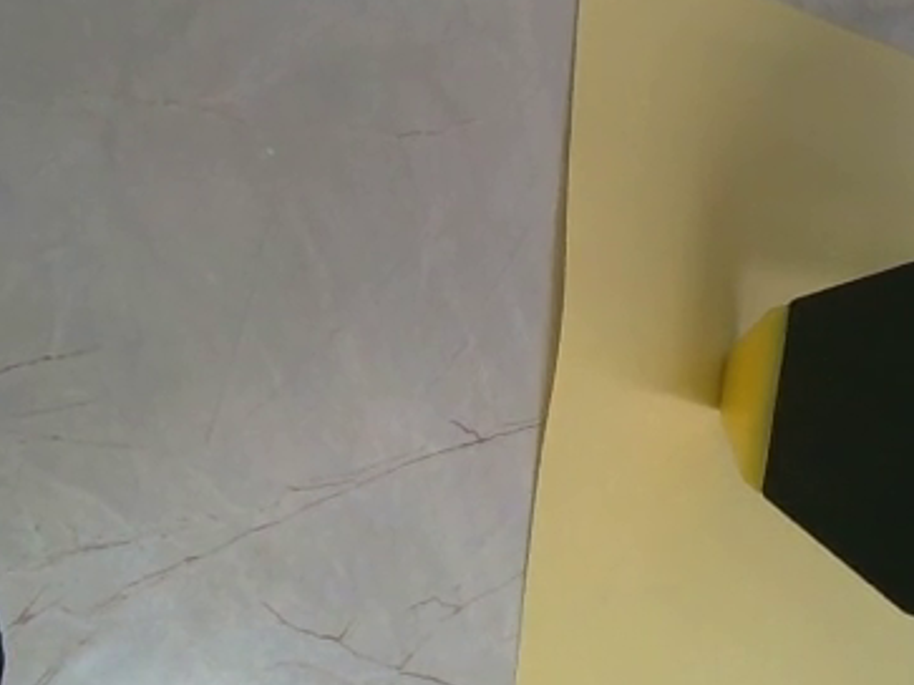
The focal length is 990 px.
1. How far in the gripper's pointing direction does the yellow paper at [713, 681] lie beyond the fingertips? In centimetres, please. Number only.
8.7
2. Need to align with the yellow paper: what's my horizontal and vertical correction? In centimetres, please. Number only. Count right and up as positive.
(5.5, -11.2)
